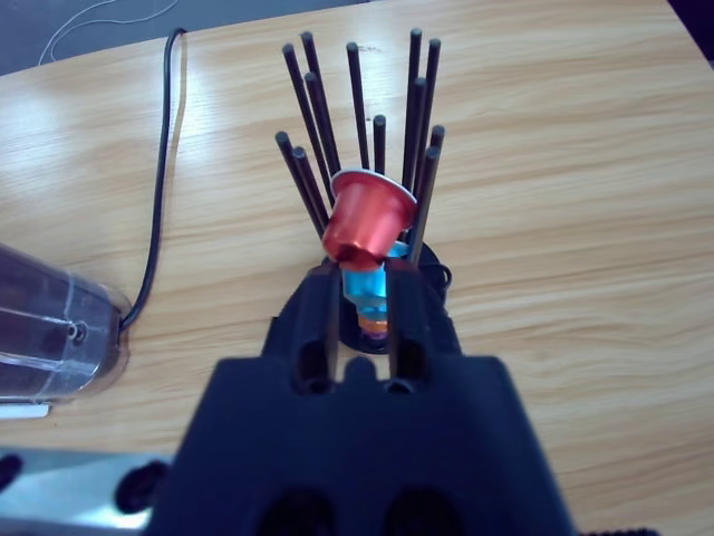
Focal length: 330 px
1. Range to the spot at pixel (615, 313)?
Looking through the camera, the spot at pixel (615, 313) is about 26.7 centimeters away.
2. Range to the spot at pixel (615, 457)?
Looking through the camera, the spot at pixel (615, 457) is about 23.6 centimeters away.
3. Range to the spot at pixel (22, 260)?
Looking through the camera, the spot at pixel (22, 260) is about 20.5 centimeters away.
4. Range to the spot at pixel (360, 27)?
Looking through the camera, the spot at pixel (360, 27) is about 37.8 centimeters away.
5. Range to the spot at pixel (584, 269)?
Looking through the camera, the spot at pixel (584, 269) is about 27.9 centimeters away.
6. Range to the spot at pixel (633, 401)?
Looking through the camera, the spot at pixel (633, 401) is about 24.7 centimeters away.
